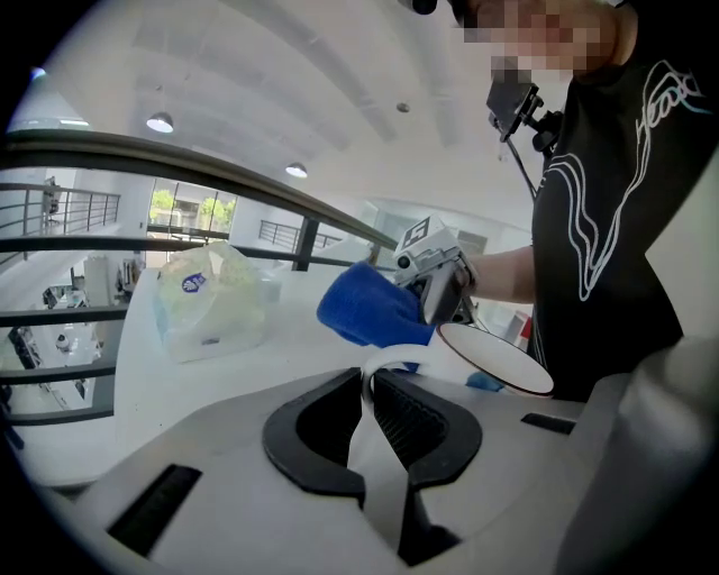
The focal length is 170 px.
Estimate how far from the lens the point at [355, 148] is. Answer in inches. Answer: That's 156.0 in.
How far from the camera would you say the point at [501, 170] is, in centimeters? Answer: About 258.9 cm.
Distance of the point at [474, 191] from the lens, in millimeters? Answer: Looks like 2910 mm.
